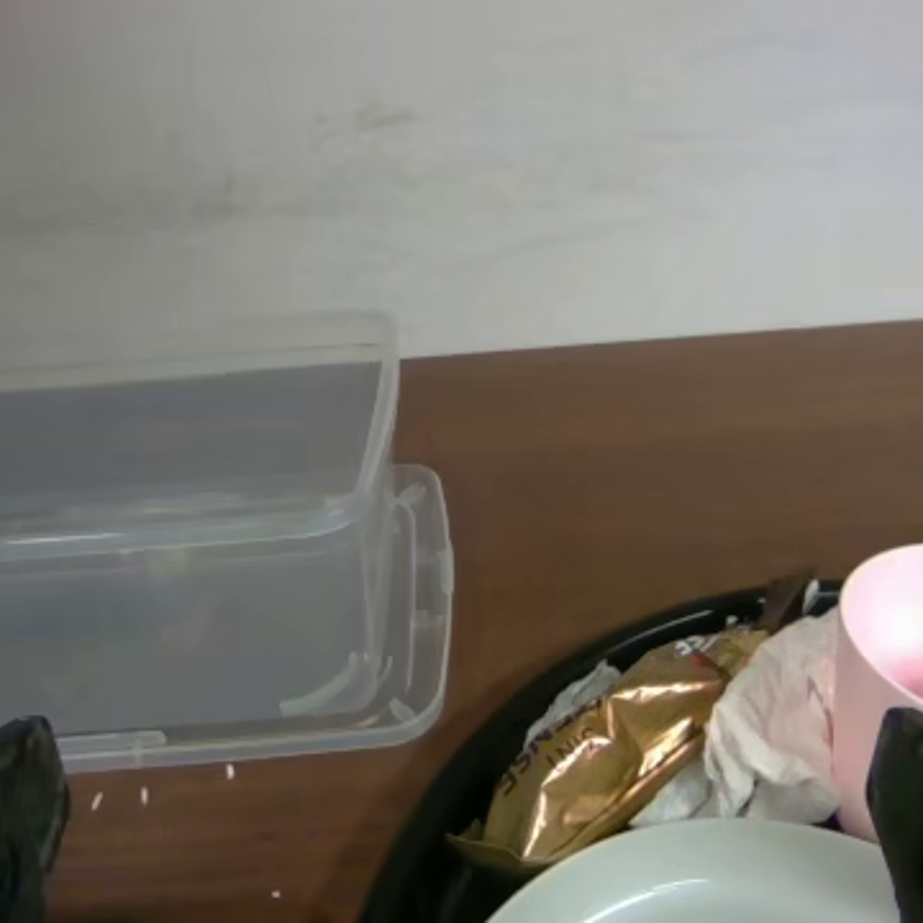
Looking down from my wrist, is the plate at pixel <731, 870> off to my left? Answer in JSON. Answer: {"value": false}
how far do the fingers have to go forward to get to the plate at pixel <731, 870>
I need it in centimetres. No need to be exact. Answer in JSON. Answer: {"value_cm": 9}
